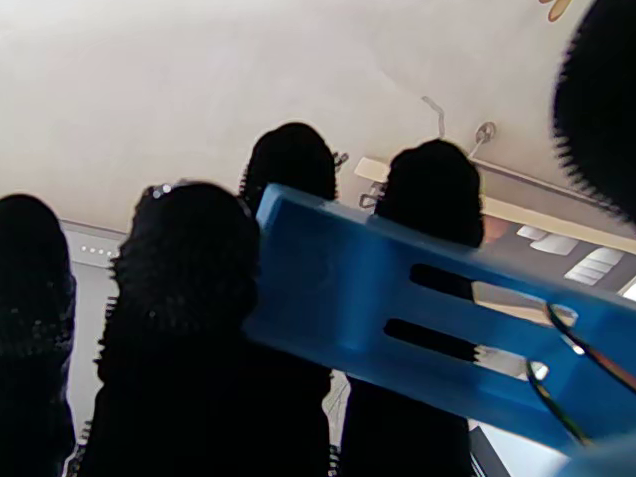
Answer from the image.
From where the picture was taken, pixel <82, 91> is about 58.9 cm away.
In the real scene, pixel <70, 88> and pixel <110, 140> are separated by 7.5 cm, point to point.
In this image, the depth of pixel <428, 8> is roughly 66.8 cm.
Pixel <112, 173> lies at roughly 65.8 cm from the camera.
Pixel <110, 140> sits 63.2 cm from the camera.
Of pixel <412, 112> and pixel <70, 88>, the camera is closer to pixel <70, 88>.
The estimated depth of pixel <88, 195> from the camera is 66.4 cm.
